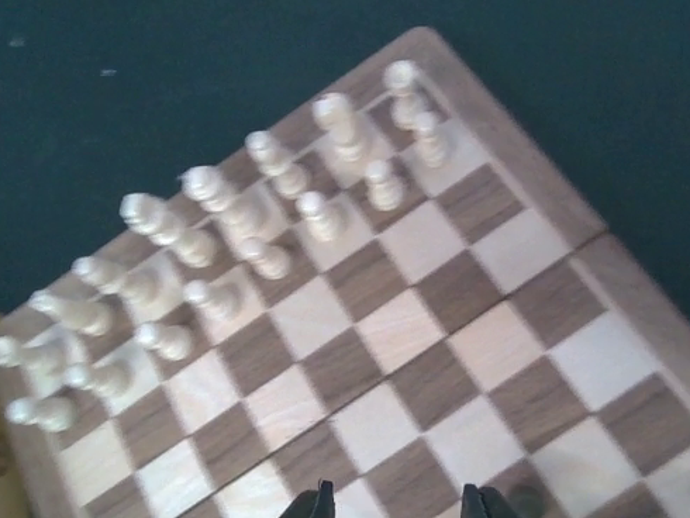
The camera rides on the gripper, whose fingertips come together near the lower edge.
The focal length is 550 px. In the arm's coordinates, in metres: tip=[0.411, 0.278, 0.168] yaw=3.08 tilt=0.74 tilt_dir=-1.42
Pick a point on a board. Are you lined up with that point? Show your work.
Board: at (479, 338)
Where the gripper would land, going straight down: (458, 493)
Offset right in the picture ≈ 0.011 m
Offset up in the picture ≈ 0.063 m
Picture right, in the arm's axes = (cos(yaw), sin(yaw)) = (cos(3.08), sin(3.08)) = (-0.998, 0.062)
Picture up, in the arm's axes = (-sin(yaw), cos(yaw)) = (-0.062, -0.998)
Move = offset right × picture right + offset up × picture up = 0.011 × (-0.998, 0.062) + 0.063 × (-0.062, -0.998) = (-0.015, -0.062) m
New position = tip + move = (0.411, 0.278) + (-0.015, -0.062) = (0.396, 0.216) m
Length of the move = √((-0.015)² + (-0.062)²) = 0.064 m
Lined up (within 0.02 m)? 0.064 ≥ 0.02, so no
